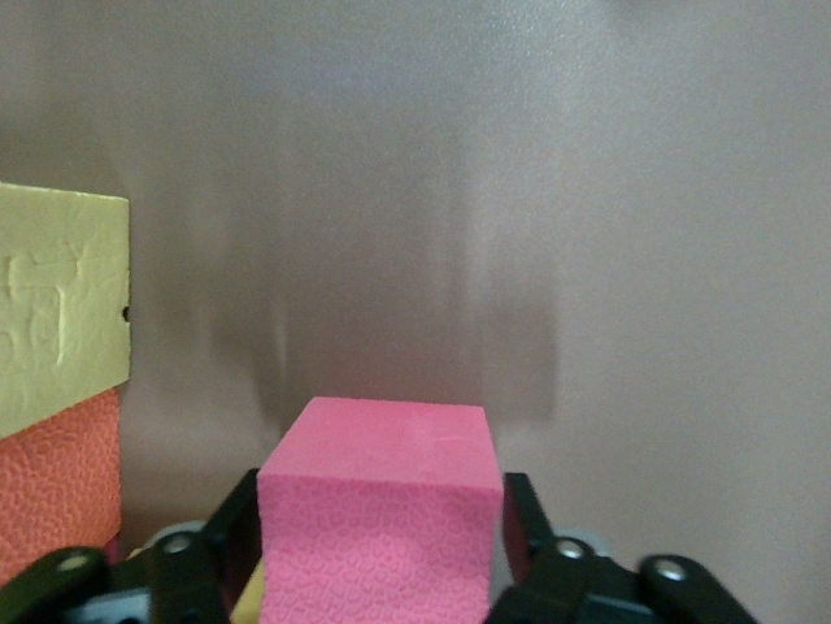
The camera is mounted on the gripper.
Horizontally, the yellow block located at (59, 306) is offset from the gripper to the left.
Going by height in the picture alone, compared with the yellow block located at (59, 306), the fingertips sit lower.
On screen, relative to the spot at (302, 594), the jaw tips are higher.
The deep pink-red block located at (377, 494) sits 1.6 inches from the gripper's fingertips.
